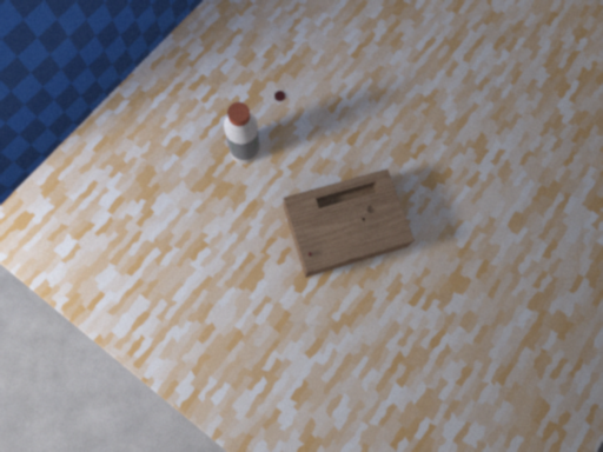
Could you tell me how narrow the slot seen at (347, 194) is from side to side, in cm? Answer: 1.7
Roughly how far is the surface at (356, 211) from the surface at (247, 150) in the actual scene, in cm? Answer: 18.4
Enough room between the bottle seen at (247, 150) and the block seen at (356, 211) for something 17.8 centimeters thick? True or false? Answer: False.
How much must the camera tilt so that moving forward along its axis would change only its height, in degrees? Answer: 16
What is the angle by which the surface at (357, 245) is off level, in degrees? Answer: 0
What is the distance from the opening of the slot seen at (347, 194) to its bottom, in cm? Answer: 2.2
